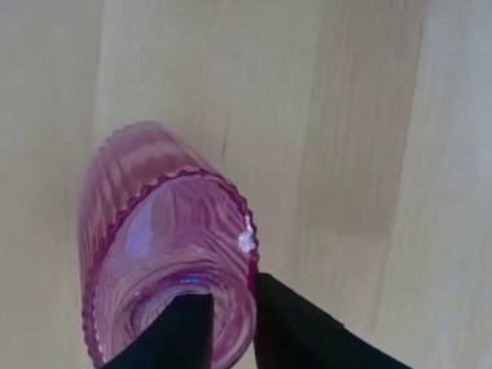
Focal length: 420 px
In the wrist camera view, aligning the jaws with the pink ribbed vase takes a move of 0.6in to the left and 0.6in up.
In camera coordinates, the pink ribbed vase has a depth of 4.2in.
